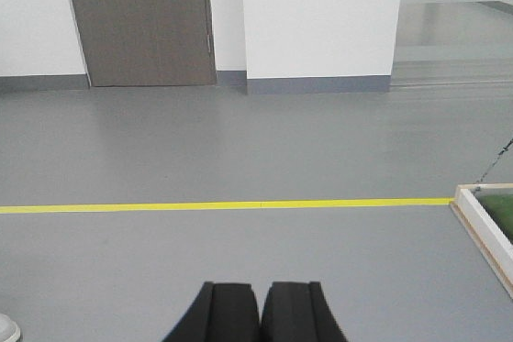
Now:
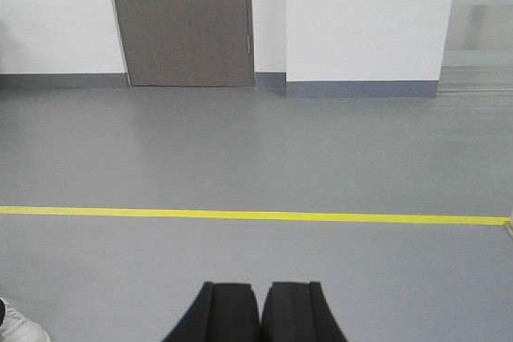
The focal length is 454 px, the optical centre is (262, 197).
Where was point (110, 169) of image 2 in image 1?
[73, 167]
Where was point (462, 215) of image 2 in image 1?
[411, 197]
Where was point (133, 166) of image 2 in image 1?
[96, 164]
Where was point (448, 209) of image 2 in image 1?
[399, 193]
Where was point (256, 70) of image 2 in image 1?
[217, 68]
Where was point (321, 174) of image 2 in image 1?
[281, 166]
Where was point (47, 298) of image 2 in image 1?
[14, 292]
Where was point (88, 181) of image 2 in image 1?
[51, 180]
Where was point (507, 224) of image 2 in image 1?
[451, 203]
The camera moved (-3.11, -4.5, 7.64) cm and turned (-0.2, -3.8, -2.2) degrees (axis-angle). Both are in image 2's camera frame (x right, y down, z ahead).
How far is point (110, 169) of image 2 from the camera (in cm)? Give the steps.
Same point in image 1: (73, 167)
Lens distortion: small
Without the rotation = (73, 167) rotated by (0.2, 3.8, 2.2) degrees = (109, 160)
Disparity in y = 160 - 169 = -9 px, too small to triangulate
Depth ≈ 215.7 cm
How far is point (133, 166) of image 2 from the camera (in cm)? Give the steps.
Same point in image 1: (96, 164)
Lens distortion: small
Without the rotation = (96, 164) rotated by (0.2, 3.8, 2.2) degrees = (131, 157)
Disparity in y = 157 - 166 = -9 px, too small to triangulate
Depth ≈ 216.9 cm
